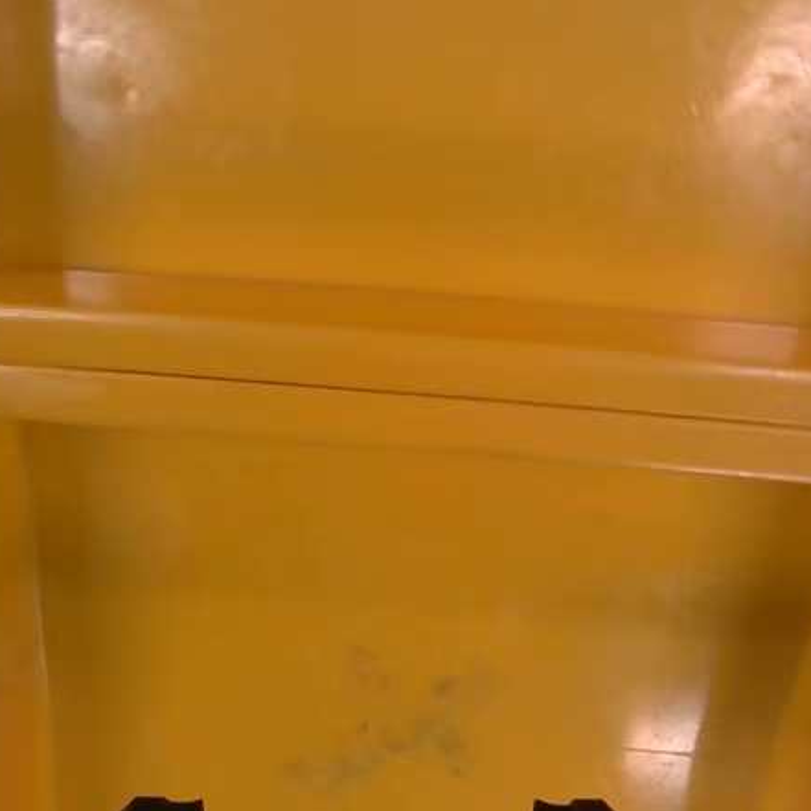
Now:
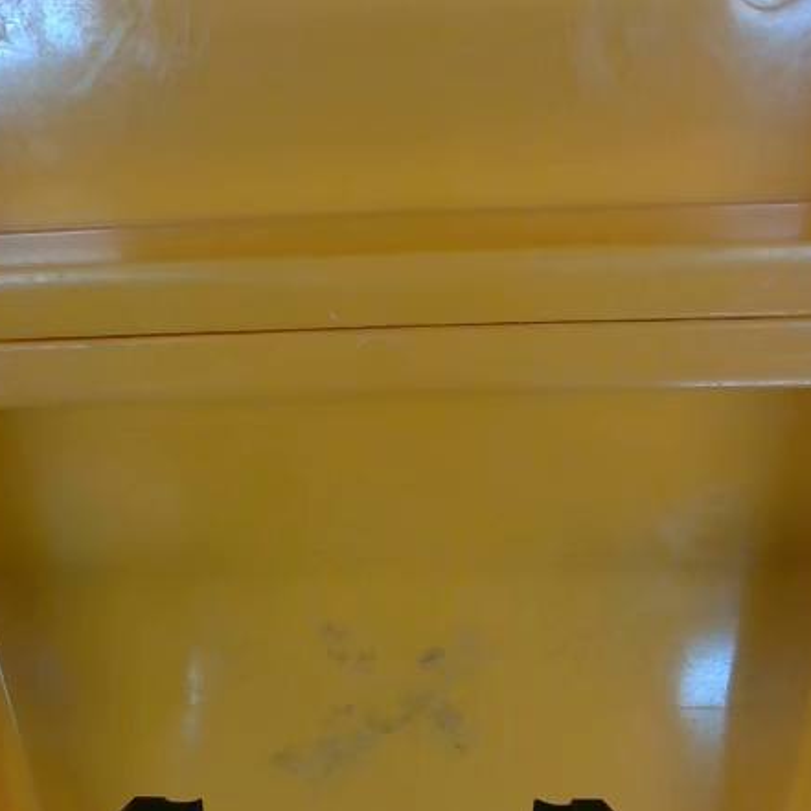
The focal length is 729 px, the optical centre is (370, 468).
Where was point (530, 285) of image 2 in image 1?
[587, 377]
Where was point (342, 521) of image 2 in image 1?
[381, 555]
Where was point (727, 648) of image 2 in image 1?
[703, 699]
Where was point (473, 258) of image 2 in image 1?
[545, 350]
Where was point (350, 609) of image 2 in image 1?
[376, 635]
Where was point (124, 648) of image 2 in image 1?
[164, 652]
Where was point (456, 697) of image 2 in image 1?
[461, 724]
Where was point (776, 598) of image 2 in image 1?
[749, 659]
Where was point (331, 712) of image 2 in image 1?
[346, 729]
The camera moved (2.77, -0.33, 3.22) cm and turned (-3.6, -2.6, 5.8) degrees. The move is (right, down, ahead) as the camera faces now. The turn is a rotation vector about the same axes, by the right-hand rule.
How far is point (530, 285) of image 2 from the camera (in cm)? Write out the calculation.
Same point in image 1: (587, 377)
Lens distortion: small
Without the rotation = (587, 377) rotated by (3.6, 2.6, -5.8) degrees = (613, 305)
Shift in x = 613 − 530 = 83 px
Pixels from centre = 613 − 370 = 243 px
Depth = (focal length × move right − pixels from centre × move ahead) / shift = (729 × 2.77 − 243 × 3.22) / 83 = (2019.33 − 782.46) / 83 = 1236.87 / 83 = 14.9 cm
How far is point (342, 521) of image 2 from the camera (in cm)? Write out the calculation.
Same point in image 1: (381, 555)
Lens distortion: small
Without the rotation = (381, 555) rotated by (3.6, 2.6, -5.8) degrees = (420, 506)
Shift in x = 420 − 342 = 78 px
Pixels from centre = 420 − 370 = 50 px
Depth = (focal length × move right − pixels from centre × move ahead) / shift = (729 × 2.77 − 50 × 3.22) / 78 = (2019.33 − 161) / 78 = 1858.33 / 78 = 23.8 cm
